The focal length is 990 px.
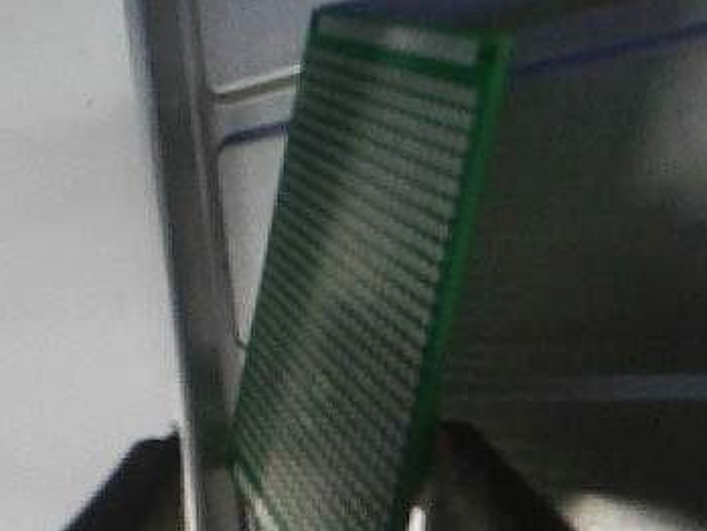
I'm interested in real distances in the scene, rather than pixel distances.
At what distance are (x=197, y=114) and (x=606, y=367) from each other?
82mm

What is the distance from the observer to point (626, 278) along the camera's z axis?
134 mm

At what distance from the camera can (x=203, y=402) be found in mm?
173

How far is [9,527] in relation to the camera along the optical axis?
0.217m

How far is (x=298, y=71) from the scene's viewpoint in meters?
0.160

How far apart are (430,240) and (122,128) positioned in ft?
0.310

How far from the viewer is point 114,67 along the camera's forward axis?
0.189 metres

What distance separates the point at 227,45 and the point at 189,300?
0.147 ft

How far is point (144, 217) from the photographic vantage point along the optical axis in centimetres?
18.7

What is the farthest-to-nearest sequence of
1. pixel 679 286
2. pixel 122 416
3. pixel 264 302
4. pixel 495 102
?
pixel 122 416
pixel 264 302
pixel 679 286
pixel 495 102

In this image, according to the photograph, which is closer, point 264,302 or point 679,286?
point 679,286

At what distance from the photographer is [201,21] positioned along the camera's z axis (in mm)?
172

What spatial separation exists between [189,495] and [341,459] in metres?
0.051

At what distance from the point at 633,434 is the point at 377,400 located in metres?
0.036

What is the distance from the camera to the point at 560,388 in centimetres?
14.0

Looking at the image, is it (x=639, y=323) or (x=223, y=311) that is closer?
(x=639, y=323)

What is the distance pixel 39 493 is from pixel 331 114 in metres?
0.116

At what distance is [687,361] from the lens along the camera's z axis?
13.1 cm

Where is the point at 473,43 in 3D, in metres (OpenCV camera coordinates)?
(0.013, -0.025, 0.111)

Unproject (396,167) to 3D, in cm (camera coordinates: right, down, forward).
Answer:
(0.5, -1.2, 12.3)

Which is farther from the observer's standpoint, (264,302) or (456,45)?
(264,302)

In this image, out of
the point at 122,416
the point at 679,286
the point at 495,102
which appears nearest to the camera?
the point at 495,102

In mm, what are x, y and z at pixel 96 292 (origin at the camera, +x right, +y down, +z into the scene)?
(-51, 5, 196)
